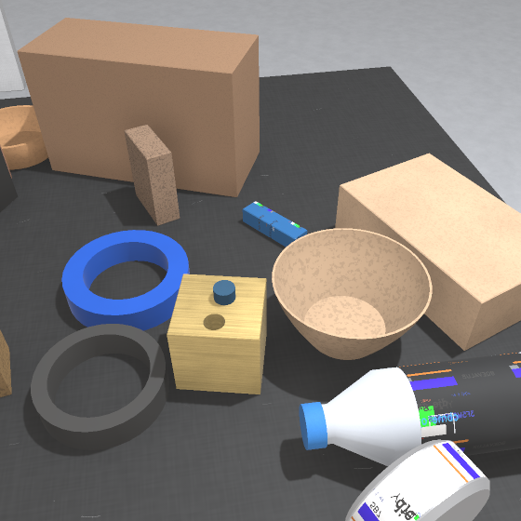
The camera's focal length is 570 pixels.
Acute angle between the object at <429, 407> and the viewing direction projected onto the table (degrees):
82
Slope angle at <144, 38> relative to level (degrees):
0
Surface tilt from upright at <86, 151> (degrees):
0
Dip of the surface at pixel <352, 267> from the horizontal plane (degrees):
63
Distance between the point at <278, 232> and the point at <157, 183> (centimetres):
12.9
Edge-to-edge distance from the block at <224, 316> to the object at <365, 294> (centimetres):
0.4
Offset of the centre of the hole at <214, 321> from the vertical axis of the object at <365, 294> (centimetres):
11.5
